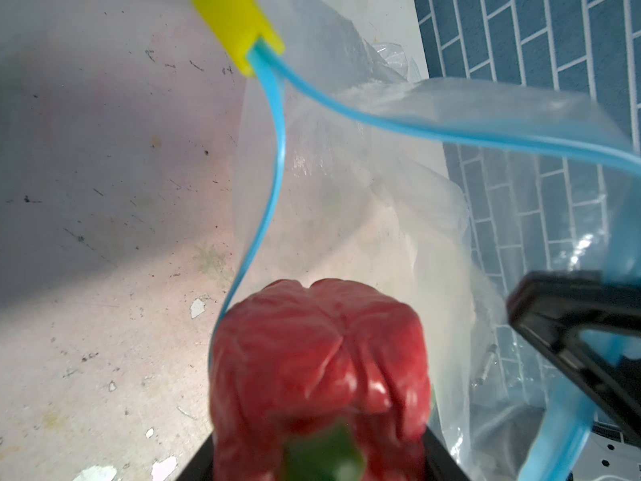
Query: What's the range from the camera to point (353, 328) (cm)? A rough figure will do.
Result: It's about 7 cm away.
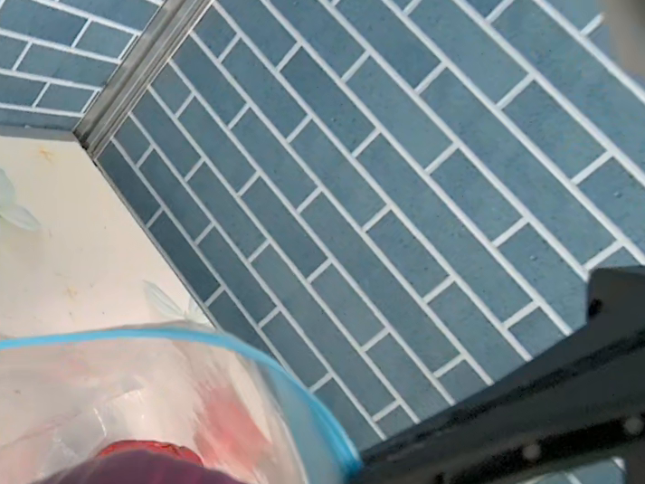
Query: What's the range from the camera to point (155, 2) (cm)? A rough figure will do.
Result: It's about 69 cm away.
